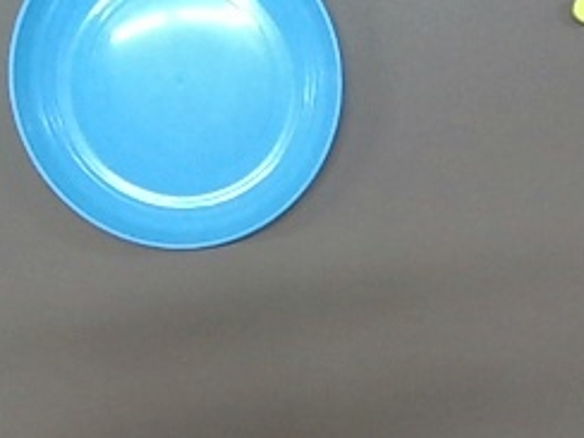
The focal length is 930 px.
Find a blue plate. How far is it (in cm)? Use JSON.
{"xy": [175, 73], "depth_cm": 56.7}
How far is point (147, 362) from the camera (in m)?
0.620
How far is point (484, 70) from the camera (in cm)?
58.0
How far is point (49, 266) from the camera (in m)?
0.602
